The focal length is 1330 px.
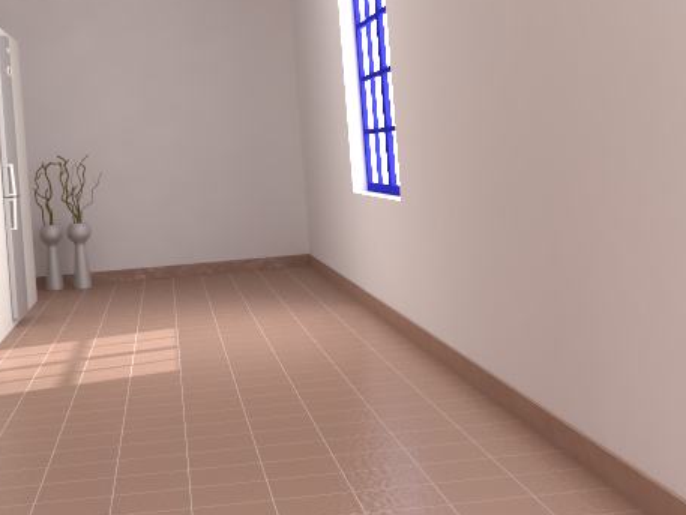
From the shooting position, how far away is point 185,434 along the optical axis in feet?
16.3

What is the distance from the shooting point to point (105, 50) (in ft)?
36.8

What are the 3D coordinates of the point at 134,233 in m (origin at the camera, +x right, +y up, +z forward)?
(-1.79, 0.21, 11.36)

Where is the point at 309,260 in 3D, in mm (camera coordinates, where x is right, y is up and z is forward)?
(-286, -21, 11480)

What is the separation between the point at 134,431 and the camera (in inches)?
200

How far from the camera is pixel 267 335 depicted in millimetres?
7417

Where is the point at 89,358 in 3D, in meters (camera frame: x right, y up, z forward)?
(-1.34, -0.53, 7.06)

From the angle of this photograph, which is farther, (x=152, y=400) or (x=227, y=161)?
(x=227, y=161)

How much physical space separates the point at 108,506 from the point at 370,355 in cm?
262

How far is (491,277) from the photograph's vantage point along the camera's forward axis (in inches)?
200

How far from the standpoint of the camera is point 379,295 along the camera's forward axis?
7.88 meters

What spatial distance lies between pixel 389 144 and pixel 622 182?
164 inches

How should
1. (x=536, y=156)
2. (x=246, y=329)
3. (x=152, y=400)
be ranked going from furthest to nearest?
(x=246, y=329), (x=152, y=400), (x=536, y=156)

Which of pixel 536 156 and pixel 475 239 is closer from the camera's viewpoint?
pixel 536 156

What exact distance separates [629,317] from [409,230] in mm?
3159

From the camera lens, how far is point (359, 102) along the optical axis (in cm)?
852

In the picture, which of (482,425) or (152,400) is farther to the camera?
(152,400)

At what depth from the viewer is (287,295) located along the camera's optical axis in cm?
937

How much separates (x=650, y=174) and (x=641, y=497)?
2.90 feet

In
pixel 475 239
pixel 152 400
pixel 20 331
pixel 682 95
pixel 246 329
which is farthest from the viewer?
pixel 20 331

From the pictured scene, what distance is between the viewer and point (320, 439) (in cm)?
474

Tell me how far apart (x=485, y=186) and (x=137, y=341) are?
313 centimetres

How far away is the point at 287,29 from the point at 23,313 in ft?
12.8
